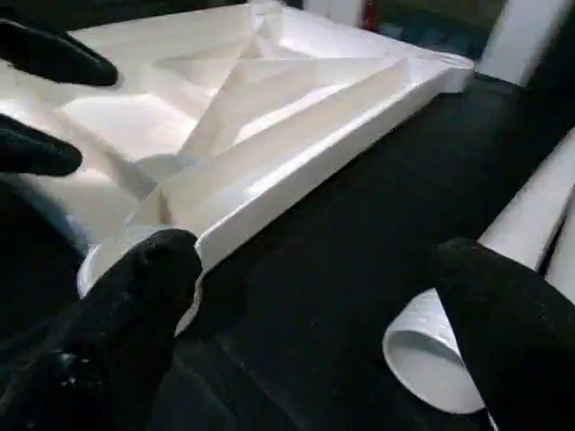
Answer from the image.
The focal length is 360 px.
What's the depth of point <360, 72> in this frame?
In camera coordinates, point <360, 72> has a depth of 0.473 m.
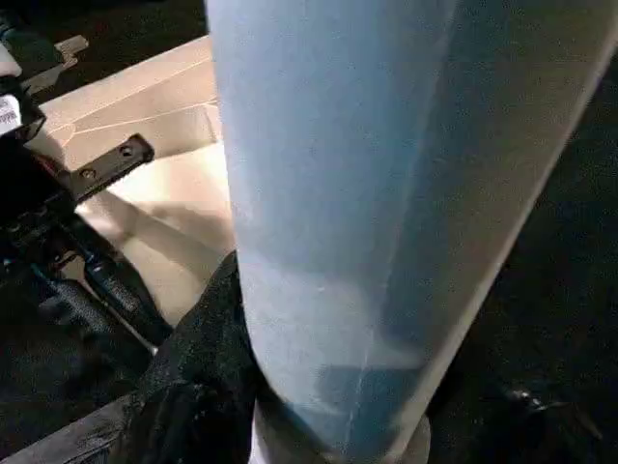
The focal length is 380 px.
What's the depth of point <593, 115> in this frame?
In camera coordinates, point <593, 115> has a depth of 0.348 m.
